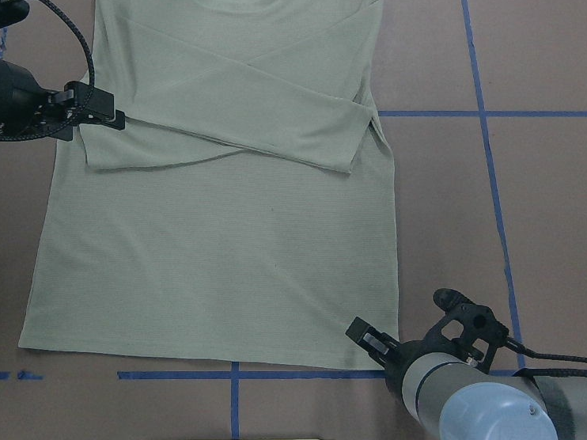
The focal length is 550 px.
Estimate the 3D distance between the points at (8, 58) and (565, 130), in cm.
92.6
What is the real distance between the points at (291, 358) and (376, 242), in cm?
21.0
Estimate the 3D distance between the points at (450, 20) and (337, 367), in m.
0.62
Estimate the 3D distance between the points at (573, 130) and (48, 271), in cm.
84.7
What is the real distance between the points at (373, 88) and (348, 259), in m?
0.29
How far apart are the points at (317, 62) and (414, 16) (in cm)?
20.2
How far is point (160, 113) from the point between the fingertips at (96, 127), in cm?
23.4
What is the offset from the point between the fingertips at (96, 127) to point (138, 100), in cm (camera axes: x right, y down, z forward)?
0.3, -6.5, 23.0
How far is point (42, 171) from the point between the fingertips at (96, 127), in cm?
24.3
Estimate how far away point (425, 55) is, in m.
0.94
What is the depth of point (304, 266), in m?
0.81
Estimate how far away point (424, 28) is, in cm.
96.7
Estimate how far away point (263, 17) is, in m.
0.96
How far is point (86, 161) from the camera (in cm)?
86.2
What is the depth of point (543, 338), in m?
0.78
